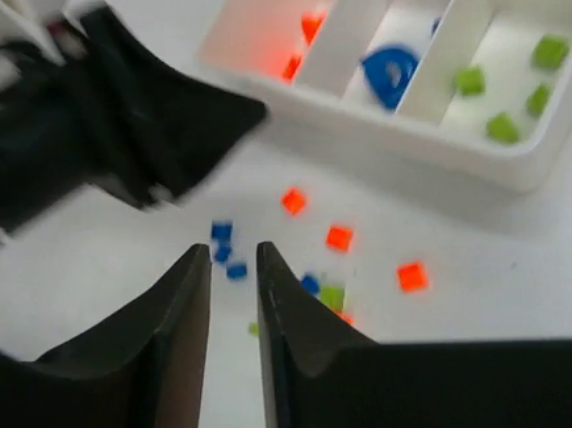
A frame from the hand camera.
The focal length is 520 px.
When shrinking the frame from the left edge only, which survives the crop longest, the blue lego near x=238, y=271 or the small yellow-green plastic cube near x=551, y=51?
the small yellow-green plastic cube
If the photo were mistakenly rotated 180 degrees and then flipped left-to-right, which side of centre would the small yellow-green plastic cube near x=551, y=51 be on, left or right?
right
